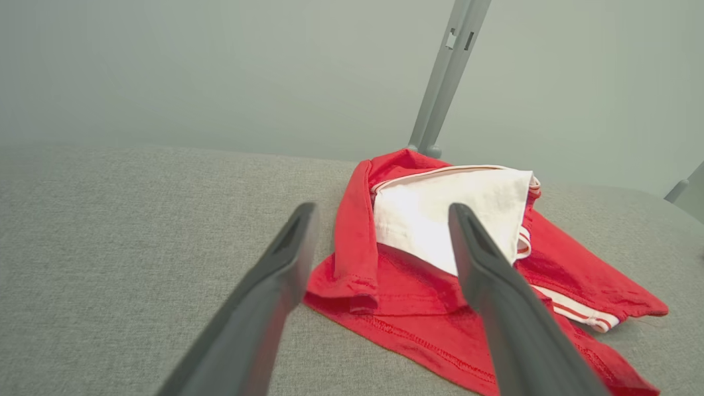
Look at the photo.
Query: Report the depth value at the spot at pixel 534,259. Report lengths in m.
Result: 0.253 meters
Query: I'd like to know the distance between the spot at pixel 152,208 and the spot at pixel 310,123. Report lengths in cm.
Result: 41.4 centimeters
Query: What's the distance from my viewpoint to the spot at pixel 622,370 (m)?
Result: 0.190 meters
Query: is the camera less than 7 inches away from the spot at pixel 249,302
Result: Yes
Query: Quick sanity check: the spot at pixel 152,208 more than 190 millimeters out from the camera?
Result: Yes
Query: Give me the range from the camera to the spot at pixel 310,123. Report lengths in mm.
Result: 645 millimeters
